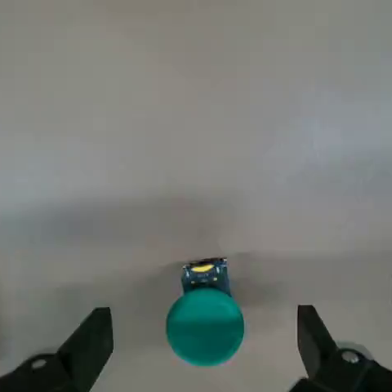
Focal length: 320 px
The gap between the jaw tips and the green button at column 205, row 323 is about 0.9 cm.
